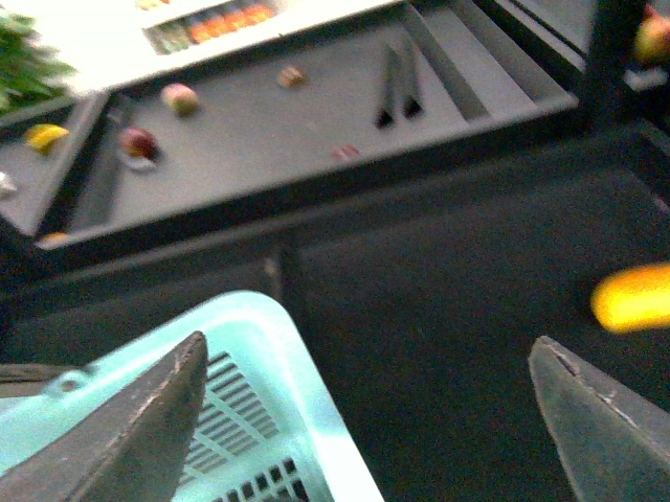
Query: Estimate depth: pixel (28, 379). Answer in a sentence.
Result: Pixel (28, 379) is at a depth of 212 millimetres.
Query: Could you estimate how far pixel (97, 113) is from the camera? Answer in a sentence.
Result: Pixel (97, 113) sits 1244 millimetres from the camera.
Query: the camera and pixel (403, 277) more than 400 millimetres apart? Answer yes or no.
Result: yes
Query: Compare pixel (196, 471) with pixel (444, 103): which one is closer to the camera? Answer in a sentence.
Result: Measured from the camera, the closer of pixel (196, 471) and pixel (444, 103) is pixel (196, 471).
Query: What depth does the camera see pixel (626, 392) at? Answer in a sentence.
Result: Along the camera's viewing axis, pixel (626, 392) is 78 millimetres out.
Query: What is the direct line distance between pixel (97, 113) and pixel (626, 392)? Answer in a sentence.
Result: As the crow flies, pixel (97, 113) to pixel (626, 392) is 1469 millimetres.
